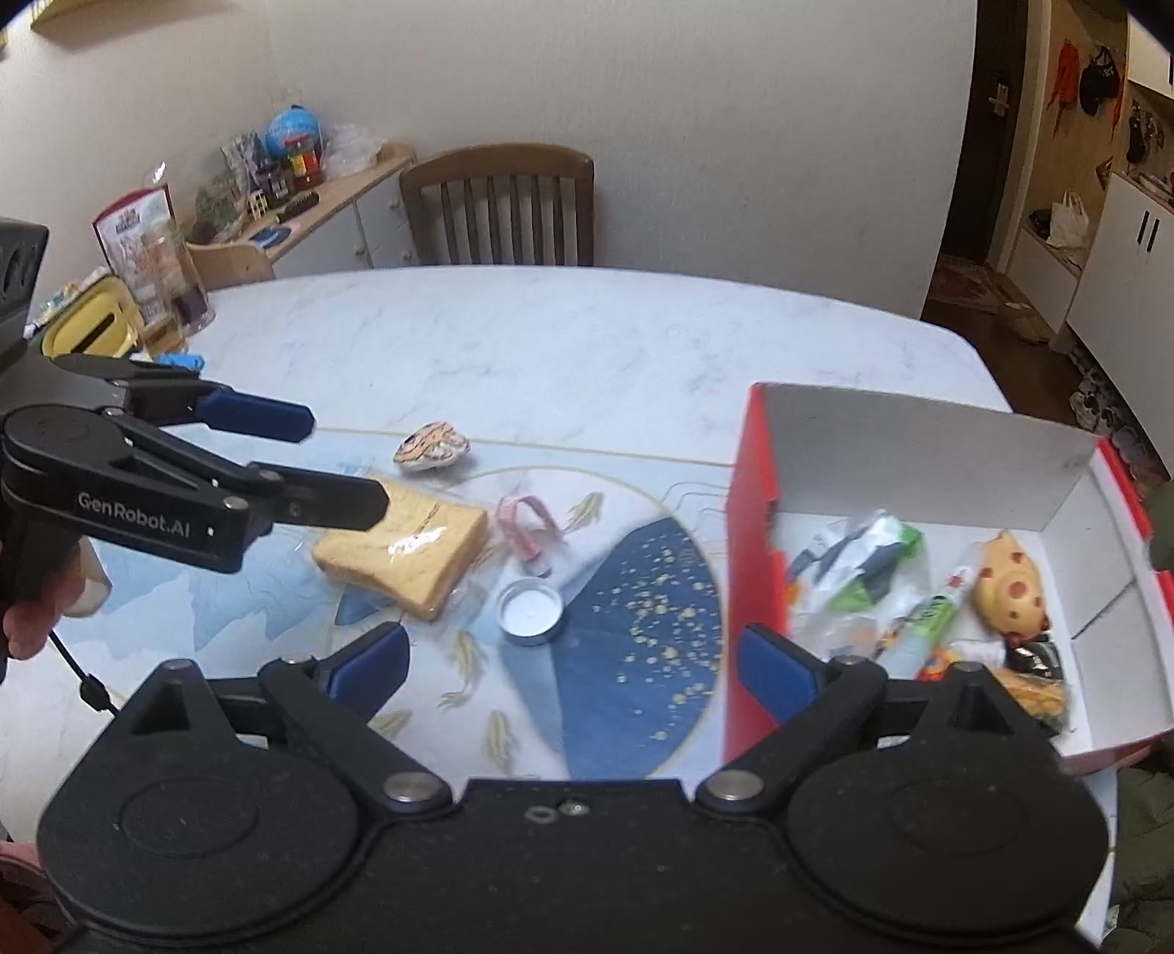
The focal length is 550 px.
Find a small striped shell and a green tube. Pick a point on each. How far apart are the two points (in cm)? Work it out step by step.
Small striped shell: at (431, 445), depth ≈ 39.0 cm
Green tube: at (927, 621), depth ≈ 24.7 cm
Difference across the image ≈ 31.4 cm
Depth difference = 39.0 - 24.7 = 14.3 cm
Total distance = √(difference across the image² + depth difference²) = √(31.4² + 14.3²) = 34.5 cm
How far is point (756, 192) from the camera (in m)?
1.051
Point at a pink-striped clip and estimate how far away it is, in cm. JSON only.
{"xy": [522, 536], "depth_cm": 32.6}
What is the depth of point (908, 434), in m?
0.294
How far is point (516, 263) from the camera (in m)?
1.236
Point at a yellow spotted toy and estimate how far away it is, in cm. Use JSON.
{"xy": [1007, 591], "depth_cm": 25.2}
